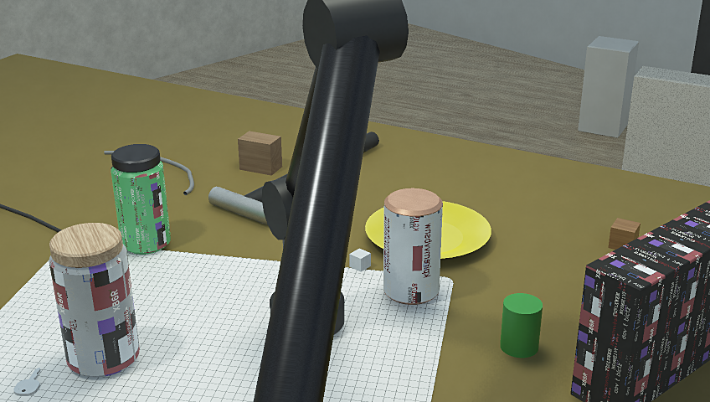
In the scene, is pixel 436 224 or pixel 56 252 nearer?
pixel 56 252

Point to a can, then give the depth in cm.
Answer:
(412, 245), 103.2 cm

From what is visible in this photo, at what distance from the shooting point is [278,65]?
4704 millimetres

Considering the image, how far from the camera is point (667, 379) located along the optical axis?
921 millimetres

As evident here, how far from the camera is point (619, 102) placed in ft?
12.303

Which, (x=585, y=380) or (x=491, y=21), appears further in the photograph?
(x=491, y=21)

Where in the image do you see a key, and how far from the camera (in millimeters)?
(28, 385), 935 millimeters

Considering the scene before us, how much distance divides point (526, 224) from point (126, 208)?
0.526 meters

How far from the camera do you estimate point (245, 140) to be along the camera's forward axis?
139.2cm

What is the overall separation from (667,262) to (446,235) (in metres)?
0.395

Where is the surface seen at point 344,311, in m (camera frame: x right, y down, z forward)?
(-0.012, 0.123, 1.029)

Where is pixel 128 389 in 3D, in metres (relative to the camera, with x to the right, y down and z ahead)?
(-0.228, 0.190, 0.933)

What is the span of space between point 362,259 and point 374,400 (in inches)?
9.95

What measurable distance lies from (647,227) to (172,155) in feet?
2.386

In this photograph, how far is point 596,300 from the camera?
0.861 meters

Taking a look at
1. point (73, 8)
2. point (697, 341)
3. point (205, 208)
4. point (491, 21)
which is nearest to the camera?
point (697, 341)

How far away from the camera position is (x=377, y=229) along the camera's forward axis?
1.216m

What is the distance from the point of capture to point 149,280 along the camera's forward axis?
1124 mm

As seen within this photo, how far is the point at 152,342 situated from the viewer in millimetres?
1007
